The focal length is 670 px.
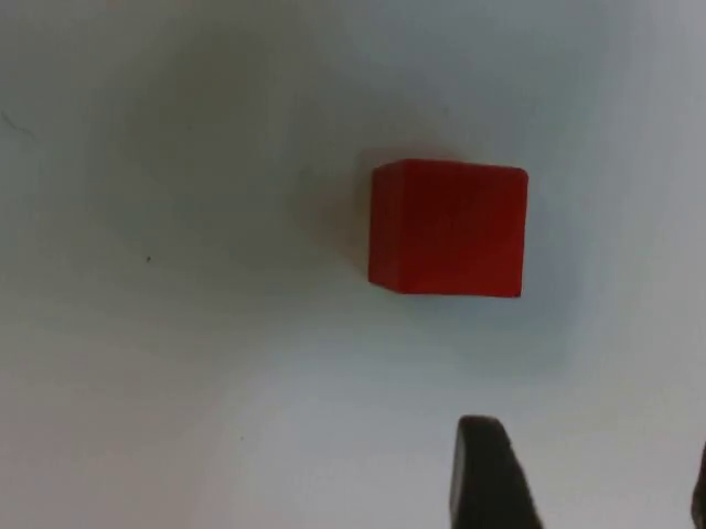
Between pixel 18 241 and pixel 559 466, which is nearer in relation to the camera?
pixel 18 241

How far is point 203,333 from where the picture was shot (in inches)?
11.10

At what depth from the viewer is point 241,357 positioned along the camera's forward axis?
28.6 cm

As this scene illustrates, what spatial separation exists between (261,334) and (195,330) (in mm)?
27

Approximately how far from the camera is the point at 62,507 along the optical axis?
27.6 centimetres

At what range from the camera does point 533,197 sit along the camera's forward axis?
0.307 metres

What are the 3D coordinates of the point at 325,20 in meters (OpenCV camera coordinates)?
(-0.011, -0.110, 0.283)

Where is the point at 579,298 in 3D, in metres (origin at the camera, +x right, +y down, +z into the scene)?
(0.106, 0.007, 0.315)

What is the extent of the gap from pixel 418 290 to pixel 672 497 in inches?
7.42

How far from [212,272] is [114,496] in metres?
0.101

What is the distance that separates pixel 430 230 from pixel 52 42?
16.3cm

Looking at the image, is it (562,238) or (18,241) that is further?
(562,238)

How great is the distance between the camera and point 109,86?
268mm

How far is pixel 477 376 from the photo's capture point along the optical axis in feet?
1.011

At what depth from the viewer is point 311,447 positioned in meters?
0.295

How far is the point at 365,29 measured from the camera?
286 millimetres

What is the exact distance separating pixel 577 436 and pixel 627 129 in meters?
0.146

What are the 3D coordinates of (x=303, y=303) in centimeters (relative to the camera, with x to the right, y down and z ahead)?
(-2.1, 0.9, 29.0)

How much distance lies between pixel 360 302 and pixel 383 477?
0.080m

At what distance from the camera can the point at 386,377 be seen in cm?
29.9
